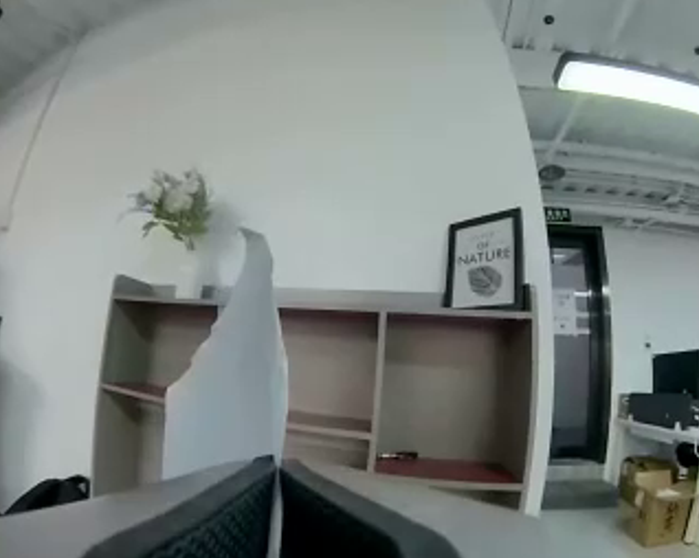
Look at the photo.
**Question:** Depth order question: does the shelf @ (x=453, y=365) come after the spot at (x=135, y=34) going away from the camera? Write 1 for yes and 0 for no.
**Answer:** 0

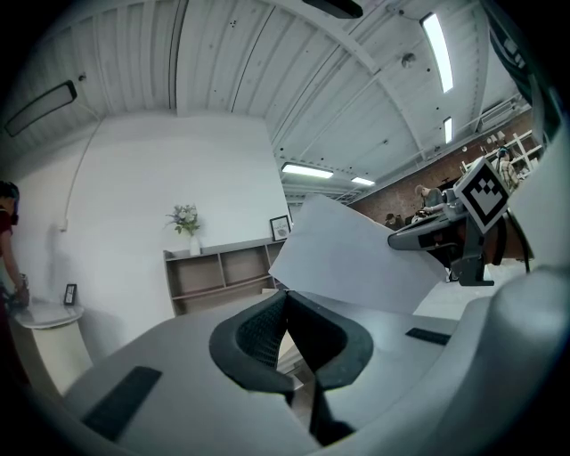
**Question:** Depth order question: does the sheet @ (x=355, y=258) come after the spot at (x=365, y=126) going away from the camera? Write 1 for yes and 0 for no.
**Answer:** 0

